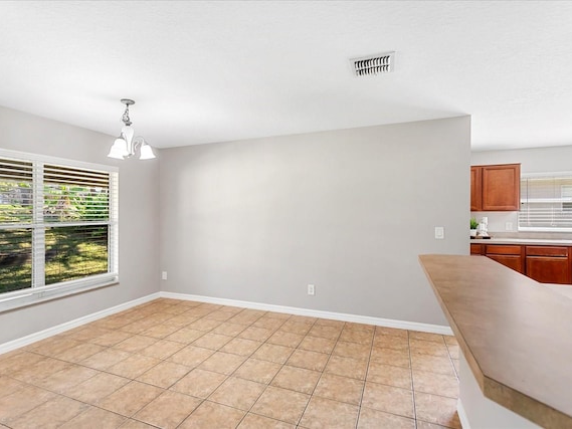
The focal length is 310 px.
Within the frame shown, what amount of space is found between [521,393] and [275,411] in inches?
74.8

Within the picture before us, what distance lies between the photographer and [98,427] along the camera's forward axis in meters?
1.87

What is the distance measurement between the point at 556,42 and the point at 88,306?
16.0ft

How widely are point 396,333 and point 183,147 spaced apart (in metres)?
3.84

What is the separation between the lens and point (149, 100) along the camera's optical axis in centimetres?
277

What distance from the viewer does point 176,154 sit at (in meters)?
4.67

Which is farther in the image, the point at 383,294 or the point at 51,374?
the point at 383,294

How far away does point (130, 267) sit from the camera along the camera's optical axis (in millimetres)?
4221

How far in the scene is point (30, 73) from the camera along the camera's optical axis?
2.19 m

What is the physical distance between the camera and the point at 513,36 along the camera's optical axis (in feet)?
6.04

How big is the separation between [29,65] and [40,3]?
2.74 feet

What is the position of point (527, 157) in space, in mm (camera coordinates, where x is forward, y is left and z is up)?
(5010, -3807, 908)

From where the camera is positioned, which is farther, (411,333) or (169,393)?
(411,333)

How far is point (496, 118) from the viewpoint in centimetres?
340

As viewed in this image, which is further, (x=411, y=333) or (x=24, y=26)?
(x=411, y=333)

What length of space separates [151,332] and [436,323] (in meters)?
3.19

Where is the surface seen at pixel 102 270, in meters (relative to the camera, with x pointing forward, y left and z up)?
(3.90, 2.42, -0.74)

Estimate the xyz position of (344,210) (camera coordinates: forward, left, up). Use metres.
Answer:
(3.82, -0.72, 0.05)

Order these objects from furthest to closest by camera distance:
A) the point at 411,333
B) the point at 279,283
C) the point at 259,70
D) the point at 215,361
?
the point at 279,283, the point at 411,333, the point at 215,361, the point at 259,70

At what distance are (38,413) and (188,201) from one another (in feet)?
10.00

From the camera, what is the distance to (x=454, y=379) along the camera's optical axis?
2508 mm

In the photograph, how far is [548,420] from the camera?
0.51 m

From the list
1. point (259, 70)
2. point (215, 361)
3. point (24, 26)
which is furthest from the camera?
point (215, 361)
